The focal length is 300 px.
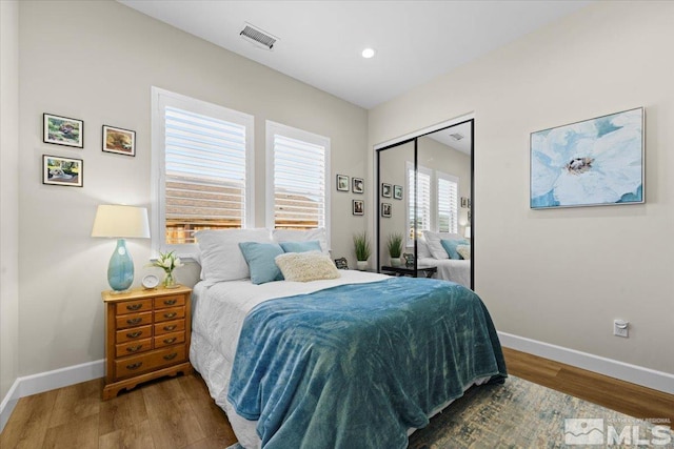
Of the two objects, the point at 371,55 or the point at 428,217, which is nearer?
the point at 371,55

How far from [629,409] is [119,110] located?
14.0ft

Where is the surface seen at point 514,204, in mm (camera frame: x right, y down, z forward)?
(1738, -196, 2961)

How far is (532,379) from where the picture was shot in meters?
2.33

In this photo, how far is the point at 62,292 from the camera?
2227mm

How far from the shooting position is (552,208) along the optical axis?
2693mm

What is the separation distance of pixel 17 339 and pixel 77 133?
4.94 feet

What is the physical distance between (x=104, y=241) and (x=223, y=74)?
1958 millimetres

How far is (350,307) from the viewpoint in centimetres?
162

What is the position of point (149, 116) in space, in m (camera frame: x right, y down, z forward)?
(-1.64, -0.95, 2.64)

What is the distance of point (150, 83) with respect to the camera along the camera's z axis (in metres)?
2.66

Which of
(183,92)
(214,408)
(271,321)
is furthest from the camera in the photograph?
(183,92)

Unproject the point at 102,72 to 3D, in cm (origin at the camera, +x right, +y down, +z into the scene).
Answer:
(-188, -123, 243)

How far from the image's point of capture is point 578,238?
2557mm

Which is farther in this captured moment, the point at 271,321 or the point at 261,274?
the point at 261,274

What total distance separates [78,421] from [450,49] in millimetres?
4256

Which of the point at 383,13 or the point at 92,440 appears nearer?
the point at 92,440

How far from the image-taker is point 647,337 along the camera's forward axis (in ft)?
7.32

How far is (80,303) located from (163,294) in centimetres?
65

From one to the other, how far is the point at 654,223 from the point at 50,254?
4392 mm

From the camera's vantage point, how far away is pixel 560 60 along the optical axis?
266 centimetres

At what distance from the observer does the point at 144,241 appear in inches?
102

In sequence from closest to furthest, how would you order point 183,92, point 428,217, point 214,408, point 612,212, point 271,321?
1. point 271,321
2. point 214,408
3. point 612,212
4. point 183,92
5. point 428,217
